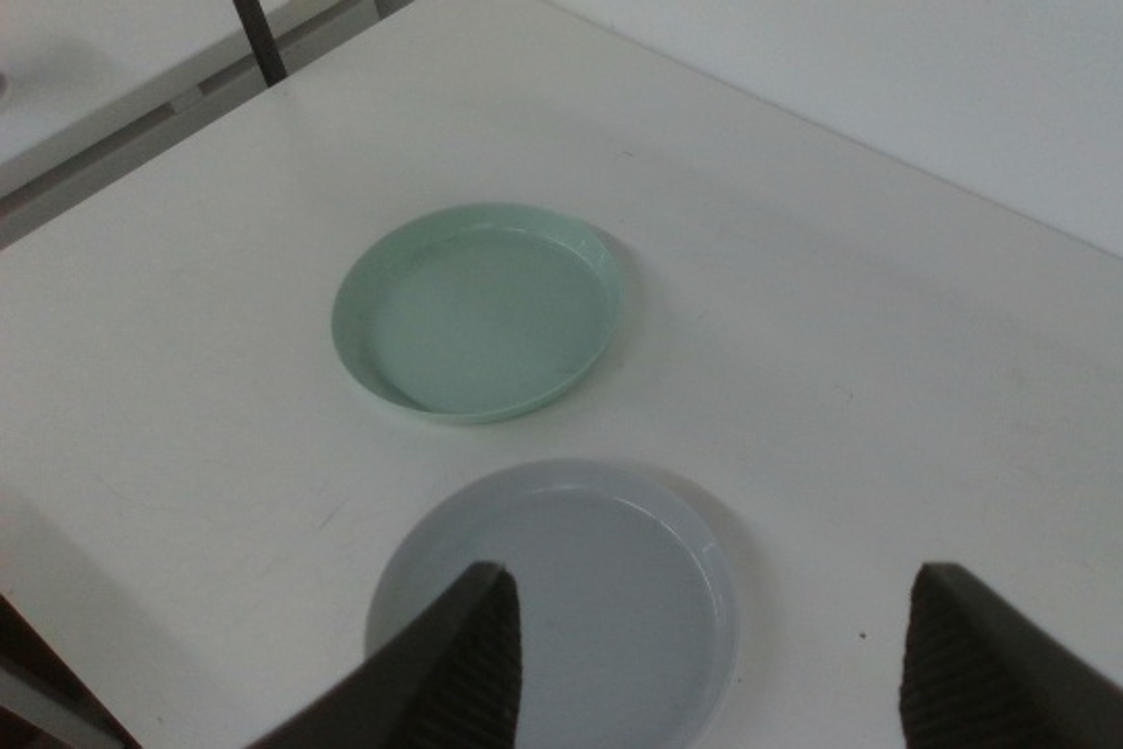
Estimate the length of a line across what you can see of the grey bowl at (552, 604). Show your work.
True span ≈ 18.5 cm
Opposite edges: (427, 515), (720, 698)
Span in the image = sqrt((720 - 427)^2 + (698 - 515)^2) = 345 px
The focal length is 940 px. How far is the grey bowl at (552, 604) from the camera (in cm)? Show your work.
Depth = focal length * true span / span in the image = 940 * 18.5 / 345 = 50.4 cm
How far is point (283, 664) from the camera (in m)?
0.488
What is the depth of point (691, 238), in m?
0.647
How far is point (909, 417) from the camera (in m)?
0.560
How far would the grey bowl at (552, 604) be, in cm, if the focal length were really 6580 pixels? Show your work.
Depth = focal length * true span / span in the image = 6580 * 18.5 / 345 = 352.8 cm
